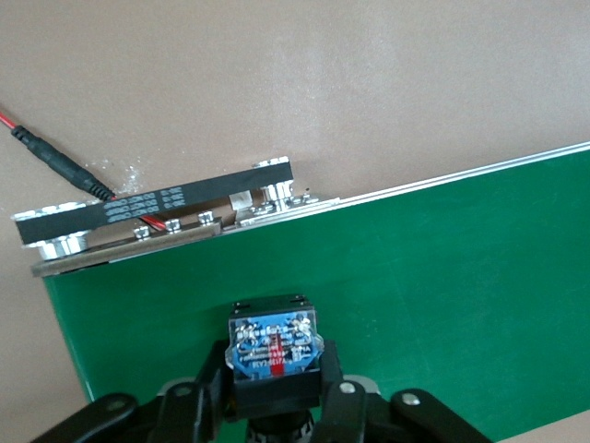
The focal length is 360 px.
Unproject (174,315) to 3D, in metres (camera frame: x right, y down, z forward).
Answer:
(-0.055, 0.040, 0.158)

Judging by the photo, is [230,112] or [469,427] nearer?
[469,427]

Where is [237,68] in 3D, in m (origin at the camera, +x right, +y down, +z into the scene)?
(-0.036, -0.093, 0.211)

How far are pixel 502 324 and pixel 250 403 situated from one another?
0.138 metres

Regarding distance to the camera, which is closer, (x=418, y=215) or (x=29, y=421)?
(x=418, y=215)

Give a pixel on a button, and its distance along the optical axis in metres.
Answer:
[273,344], 0.135 metres

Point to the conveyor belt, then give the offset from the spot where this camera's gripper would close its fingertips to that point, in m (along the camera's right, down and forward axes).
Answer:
[442, 305], offset (0.083, -0.022, 0.015)

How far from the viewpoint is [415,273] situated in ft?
0.572

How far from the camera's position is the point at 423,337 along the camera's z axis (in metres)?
0.180

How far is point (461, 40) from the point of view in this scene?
0.233m

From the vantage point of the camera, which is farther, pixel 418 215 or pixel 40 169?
pixel 40 169

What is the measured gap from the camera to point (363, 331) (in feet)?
0.571

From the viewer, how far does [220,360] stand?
0.463 feet

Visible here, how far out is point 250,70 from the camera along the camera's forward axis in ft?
0.698

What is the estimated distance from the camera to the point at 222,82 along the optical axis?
211 mm

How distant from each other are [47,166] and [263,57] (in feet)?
0.458

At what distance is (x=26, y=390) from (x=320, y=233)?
0.687 ft

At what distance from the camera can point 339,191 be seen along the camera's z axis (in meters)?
0.234

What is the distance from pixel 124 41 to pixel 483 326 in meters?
0.249
